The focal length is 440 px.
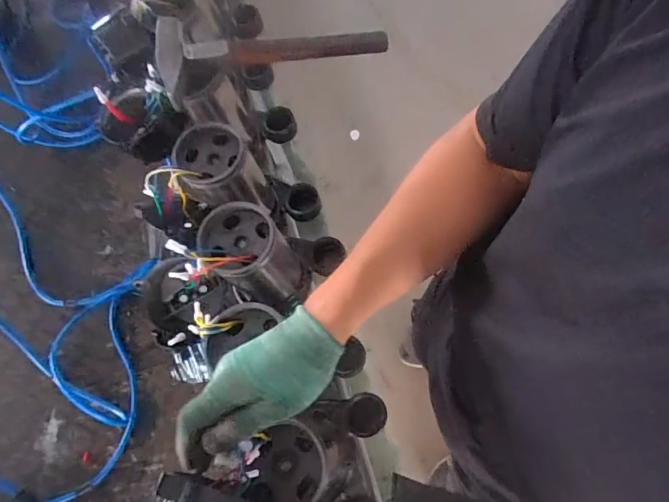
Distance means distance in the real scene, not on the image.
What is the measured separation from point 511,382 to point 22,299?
2.539 feet

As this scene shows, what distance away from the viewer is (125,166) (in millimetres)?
840

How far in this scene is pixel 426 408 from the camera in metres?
1.310

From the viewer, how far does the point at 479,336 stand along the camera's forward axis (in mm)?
365

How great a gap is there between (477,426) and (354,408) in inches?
8.79

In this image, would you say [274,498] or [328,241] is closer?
[274,498]

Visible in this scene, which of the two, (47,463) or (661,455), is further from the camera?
(47,463)

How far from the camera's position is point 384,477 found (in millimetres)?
1299

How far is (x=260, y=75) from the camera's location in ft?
2.631

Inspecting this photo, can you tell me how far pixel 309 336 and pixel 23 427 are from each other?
531 millimetres

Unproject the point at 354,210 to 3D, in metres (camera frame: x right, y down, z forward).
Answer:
(0.078, -0.151, 1.644)

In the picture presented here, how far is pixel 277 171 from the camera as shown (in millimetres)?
1580

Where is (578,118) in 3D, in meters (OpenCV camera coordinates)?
(0.141, -0.076, 0.241)

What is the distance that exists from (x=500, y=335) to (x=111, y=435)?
57.2cm

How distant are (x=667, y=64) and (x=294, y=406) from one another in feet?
1.071

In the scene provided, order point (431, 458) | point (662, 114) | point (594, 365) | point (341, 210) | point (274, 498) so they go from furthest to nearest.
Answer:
point (341, 210) > point (431, 458) > point (274, 498) > point (594, 365) > point (662, 114)

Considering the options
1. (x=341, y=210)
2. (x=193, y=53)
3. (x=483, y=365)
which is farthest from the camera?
(x=341, y=210)

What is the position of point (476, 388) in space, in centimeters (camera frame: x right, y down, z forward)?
(12.7, 12.4, 38.3)

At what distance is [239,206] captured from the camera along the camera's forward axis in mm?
545

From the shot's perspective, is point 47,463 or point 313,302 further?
point 47,463

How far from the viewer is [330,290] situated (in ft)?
1.280

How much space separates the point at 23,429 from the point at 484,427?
634mm

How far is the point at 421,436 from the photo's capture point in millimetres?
1289
